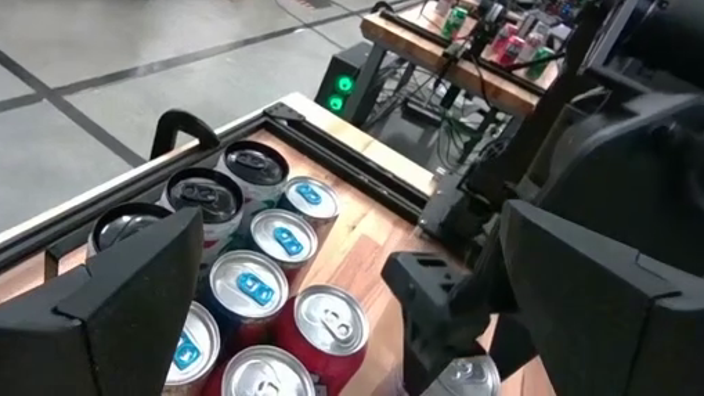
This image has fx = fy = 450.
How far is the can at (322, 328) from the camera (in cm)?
28.9
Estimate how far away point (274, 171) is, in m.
0.363
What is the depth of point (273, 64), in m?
3.266
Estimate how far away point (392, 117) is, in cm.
293.0
